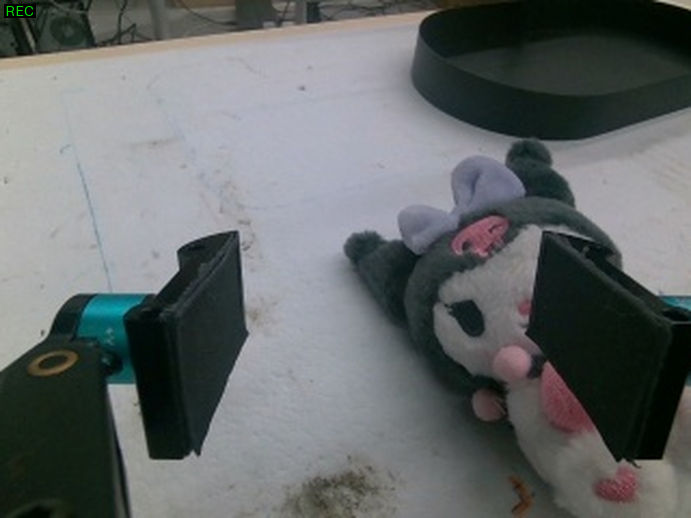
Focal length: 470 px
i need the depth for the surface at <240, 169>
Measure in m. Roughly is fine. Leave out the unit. 0.25
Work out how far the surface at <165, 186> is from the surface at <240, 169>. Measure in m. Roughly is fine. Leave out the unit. 0.04
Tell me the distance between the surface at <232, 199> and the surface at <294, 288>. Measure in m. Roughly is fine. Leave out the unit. 0.07
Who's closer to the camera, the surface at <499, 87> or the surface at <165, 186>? surface at <165, 186>
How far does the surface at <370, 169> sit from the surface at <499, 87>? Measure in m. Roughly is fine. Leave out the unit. 0.10
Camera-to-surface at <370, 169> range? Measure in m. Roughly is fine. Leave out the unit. 0.26
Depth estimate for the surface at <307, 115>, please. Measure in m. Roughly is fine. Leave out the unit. 0.30
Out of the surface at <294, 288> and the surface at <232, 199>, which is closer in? surface at <294, 288>
